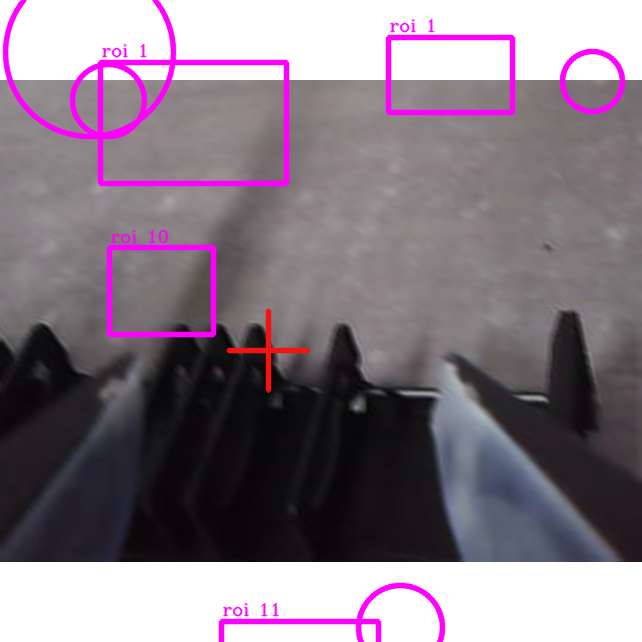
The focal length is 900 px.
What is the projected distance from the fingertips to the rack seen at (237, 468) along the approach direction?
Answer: Roughly 0.263 meters.
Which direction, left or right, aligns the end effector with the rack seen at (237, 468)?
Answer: Left.
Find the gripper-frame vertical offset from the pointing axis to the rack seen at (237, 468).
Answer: Down 0.219 meters.
